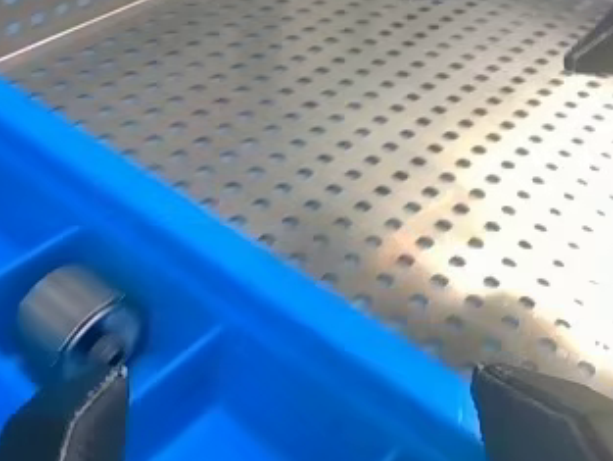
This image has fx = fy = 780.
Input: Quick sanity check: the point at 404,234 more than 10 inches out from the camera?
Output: Yep
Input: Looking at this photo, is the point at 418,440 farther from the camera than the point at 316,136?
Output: Nope
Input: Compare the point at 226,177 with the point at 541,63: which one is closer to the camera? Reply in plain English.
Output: Measured from the camera, the closer of the point at 226,177 and the point at 541,63 is the point at 226,177.
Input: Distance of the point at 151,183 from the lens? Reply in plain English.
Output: The depth of the point at 151,183 is 8.4 inches.
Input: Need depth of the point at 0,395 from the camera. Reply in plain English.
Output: Looking through the camera, the point at 0,395 is about 7.3 inches away.
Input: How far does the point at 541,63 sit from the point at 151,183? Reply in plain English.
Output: A straight line from the point at 151,183 to the point at 541,63 would be 11.3 inches long.
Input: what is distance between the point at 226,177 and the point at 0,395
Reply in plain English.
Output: From the point at 226,177 to the point at 0,395 it is 6.0 inches.
